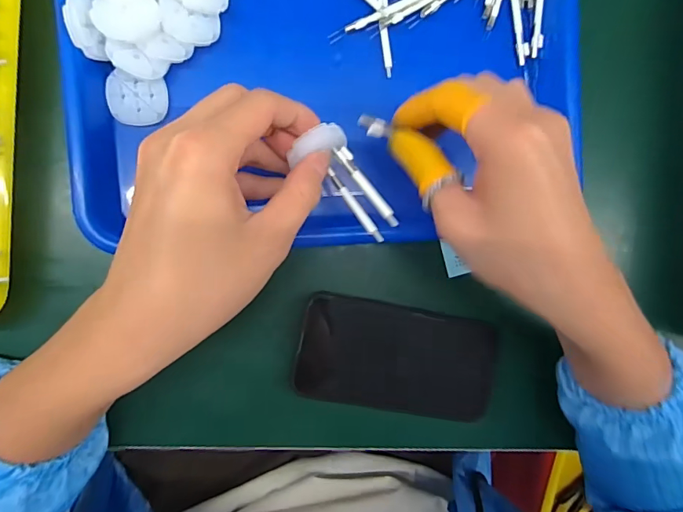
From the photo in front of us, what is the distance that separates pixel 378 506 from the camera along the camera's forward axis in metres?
0.384

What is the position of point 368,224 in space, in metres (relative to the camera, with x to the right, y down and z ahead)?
(0.015, -0.017, 0.249)

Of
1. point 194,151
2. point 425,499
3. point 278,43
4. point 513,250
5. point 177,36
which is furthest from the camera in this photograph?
point 425,499

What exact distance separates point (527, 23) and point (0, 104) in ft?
1.133

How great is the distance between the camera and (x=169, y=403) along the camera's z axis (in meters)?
0.309

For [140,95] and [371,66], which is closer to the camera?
[140,95]

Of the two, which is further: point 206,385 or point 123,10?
point 206,385

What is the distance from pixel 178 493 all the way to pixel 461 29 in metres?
0.442

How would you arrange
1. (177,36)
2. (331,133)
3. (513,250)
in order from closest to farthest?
(513,250)
(331,133)
(177,36)

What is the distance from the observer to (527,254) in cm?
21.3

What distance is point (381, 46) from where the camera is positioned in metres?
0.303

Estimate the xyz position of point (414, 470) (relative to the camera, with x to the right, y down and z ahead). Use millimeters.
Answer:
(72, 211, 435)

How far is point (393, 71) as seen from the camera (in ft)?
1.004

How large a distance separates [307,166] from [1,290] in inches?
7.47

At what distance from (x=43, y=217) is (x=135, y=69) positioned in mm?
117

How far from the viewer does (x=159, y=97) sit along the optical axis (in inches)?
10.97

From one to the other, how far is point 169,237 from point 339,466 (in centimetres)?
31.3

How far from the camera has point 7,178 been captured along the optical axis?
25.3 cm

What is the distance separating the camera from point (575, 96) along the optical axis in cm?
30.9

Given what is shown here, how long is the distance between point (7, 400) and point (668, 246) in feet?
1.566

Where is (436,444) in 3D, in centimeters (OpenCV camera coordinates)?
(7.2, 14.3, 33.4)

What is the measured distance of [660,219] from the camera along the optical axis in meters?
0.382
